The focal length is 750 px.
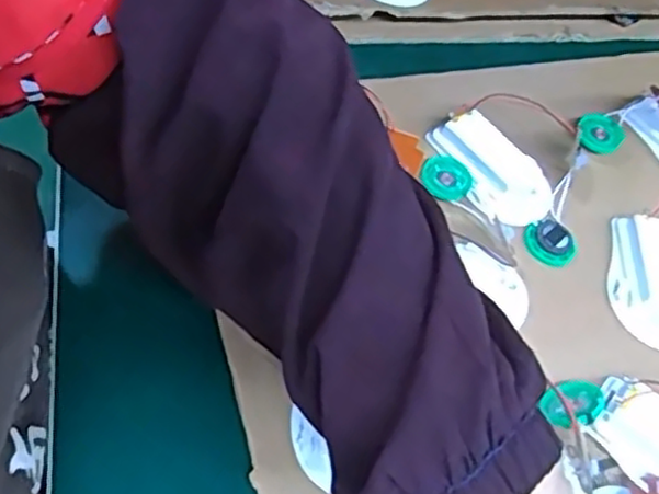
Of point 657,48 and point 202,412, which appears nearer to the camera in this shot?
point 202,412

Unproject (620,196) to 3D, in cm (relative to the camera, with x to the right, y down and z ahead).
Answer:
(17.5, -3.1, 45.3)

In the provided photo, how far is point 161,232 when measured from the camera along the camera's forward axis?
0.278 meters

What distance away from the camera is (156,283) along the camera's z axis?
1.215 ft

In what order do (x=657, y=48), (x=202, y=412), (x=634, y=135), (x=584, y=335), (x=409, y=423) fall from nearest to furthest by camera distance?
(x=409, y=423) → (x=202, y=412) → (x=584, y=335) → (x=634, y=135) → (x=657, y=48)

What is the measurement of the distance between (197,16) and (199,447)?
0.189 metres

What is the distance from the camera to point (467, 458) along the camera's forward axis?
0.233 metres

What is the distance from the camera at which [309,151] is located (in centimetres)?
23.8

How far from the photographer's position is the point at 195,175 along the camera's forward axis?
252 mm

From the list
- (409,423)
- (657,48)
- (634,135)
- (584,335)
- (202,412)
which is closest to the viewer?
(409,423)

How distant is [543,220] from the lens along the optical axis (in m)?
0.426

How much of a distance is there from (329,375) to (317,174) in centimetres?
6.3

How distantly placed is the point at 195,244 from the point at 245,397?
0.100 m

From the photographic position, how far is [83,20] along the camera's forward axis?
0.226m

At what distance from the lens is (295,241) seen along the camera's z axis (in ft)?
0.782

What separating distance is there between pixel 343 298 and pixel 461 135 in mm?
227

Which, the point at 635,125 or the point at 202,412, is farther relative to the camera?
the point at 635,125

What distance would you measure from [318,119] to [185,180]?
0.050 meters

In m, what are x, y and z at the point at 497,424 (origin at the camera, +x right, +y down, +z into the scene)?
(0.051, 0.053, 0.235)

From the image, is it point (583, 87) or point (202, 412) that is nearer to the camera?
point (202, 412)

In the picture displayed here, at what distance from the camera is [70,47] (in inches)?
9.11

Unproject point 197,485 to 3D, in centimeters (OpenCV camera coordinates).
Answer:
(-5.5, 9.8, 32.6)

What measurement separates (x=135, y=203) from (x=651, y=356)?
276mm
